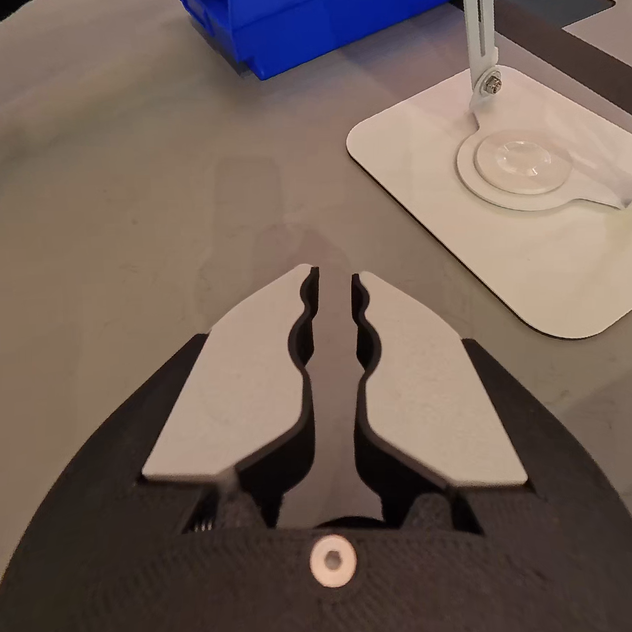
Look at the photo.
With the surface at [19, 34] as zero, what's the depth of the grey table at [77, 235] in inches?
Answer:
-7in
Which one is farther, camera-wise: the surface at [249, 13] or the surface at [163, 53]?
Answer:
the surface at [163, 53]
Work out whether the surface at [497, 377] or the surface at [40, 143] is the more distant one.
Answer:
the surface at [40, 143]
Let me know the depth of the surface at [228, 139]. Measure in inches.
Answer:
12in
